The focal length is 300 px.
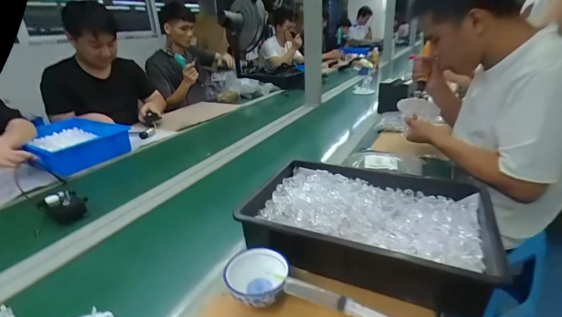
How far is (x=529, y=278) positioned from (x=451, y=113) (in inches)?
23.78

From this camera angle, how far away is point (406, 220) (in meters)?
0.58

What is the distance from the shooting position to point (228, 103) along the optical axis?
191.8cm

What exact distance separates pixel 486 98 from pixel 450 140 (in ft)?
0.52

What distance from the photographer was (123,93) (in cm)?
171.1

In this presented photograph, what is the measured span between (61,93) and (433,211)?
1.79 meters

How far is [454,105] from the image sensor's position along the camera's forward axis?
108.4 centimetres

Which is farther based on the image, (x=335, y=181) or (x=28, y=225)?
(x=28, y=225)

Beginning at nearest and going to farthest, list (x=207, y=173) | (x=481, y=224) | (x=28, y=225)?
(x=481, y=224) → (x=28, y=225) → (x=207, y=173)

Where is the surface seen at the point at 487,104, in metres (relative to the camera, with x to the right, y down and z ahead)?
(0.551, -0.145, 0.805)

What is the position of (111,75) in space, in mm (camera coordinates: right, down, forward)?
(-913, -447, 1625)

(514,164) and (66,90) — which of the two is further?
(66,90)

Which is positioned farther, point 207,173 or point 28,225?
point 207,173

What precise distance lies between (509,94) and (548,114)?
8.1 cm

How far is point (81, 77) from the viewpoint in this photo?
5.160ft

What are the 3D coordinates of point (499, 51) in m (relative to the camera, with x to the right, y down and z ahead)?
(0.615, -0.300, 0.848)

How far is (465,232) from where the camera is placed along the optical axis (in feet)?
1.67

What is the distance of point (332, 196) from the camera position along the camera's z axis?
62.9cm

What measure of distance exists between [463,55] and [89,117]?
57.34 inches

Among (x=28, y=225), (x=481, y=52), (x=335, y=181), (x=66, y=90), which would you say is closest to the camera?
(x=335, y=181)

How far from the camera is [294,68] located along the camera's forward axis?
92.62 inches

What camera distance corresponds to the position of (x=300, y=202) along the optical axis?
2.024 ft

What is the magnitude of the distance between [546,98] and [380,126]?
547 millimetres
